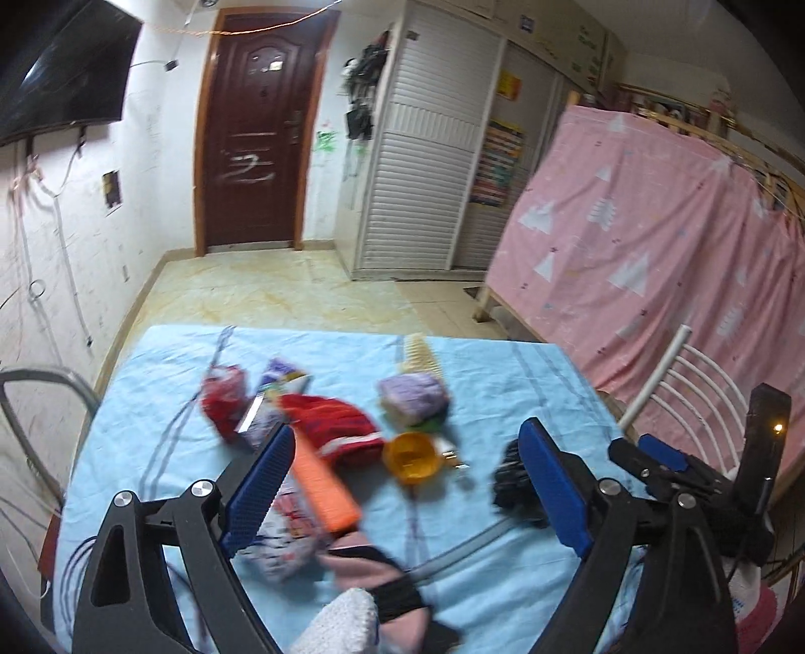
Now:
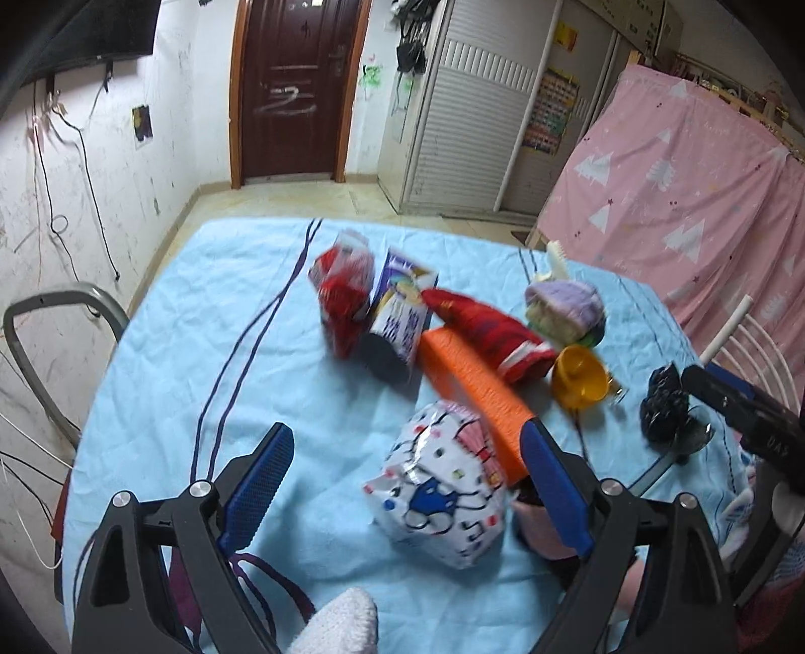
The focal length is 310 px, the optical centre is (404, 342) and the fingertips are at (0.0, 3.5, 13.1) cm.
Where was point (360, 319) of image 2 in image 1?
[234, 420]
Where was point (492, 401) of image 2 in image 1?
[313, 480]
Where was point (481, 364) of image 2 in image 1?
[310, 454]
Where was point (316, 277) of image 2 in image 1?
[202, 393]
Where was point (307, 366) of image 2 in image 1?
[207, 450]
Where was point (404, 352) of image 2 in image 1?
[259, 444]
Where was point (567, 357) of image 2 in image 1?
[400, 443]
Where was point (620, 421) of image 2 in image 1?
[466, 491]
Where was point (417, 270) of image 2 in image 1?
[293, 373]
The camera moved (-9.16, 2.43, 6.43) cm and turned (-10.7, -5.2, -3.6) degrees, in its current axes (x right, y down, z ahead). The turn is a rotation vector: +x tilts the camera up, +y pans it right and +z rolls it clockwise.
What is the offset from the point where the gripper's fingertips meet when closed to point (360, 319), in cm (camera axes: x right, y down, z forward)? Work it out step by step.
Same point in image 1: (234, 420)
Lens distortion: too large to triangulate
Depth by eye ≈ 16.4 cm
Right of the camera = (x - centre x) · depth / focal length = (360 - 404) · 16.4 / 310 = -2.3 cm
Down from the camera = (y - centre y) · depth / focal length = (319 - 342) · 16.4 / 310 = -1.2 cm
Offset = (right, down, depth) - fingertips = (-2.3, -1.2, 16.4) - (0.0, 3.5, 13.1) = (-2.3, -4.7, 3.3) cm
If I closed now, would that point be between the fingertips? no
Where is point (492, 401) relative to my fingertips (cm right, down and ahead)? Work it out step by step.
Same point in image 1: (313, 480)
Lens distortion: too large to triangulate
Depth by eye ≈ 14.4 cm
Right of the camera ≈ 4.3 cm
Down from the camera ≈ 2.9 cm
Offset = (right, down, depth) - fingertips = (4.3, 2.9, 14.4) - (0.0, 3.5, 13.1) = (4.3, -0.6, 1.3) cm
If I closed now, would that point be between the fingertips? maybe
